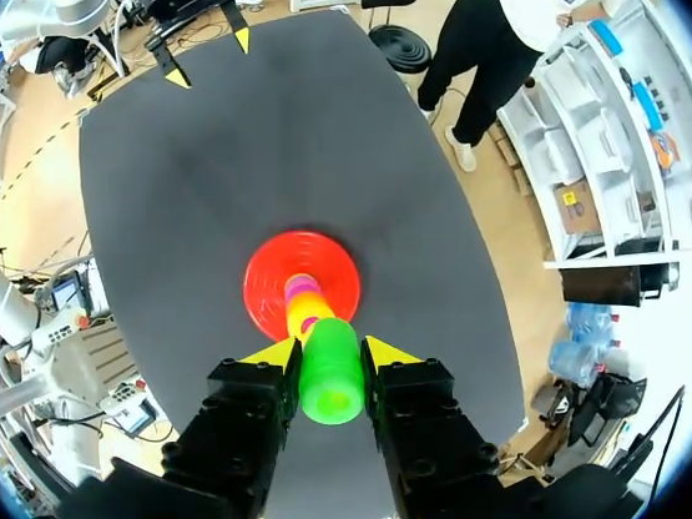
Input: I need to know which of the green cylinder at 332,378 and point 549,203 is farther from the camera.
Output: point 549,203
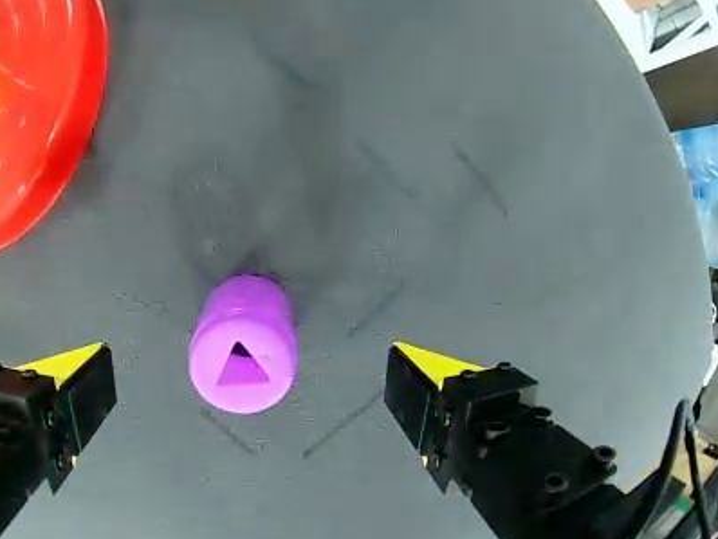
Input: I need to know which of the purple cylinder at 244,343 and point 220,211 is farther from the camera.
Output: point 220,211
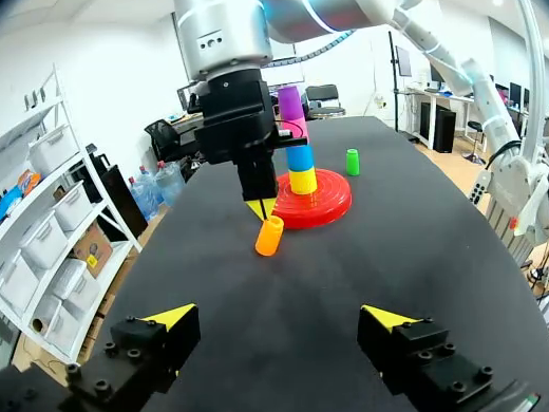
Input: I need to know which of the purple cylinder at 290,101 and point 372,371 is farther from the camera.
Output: purple cylinder at 290,101
